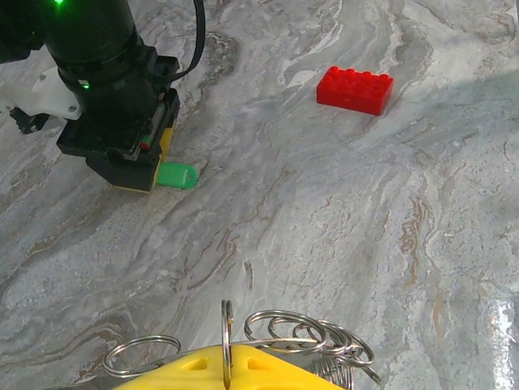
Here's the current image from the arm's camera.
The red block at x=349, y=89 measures 3.4 cm across.
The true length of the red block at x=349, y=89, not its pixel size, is 6.5 cm.
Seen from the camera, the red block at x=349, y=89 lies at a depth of 35.0 cm.
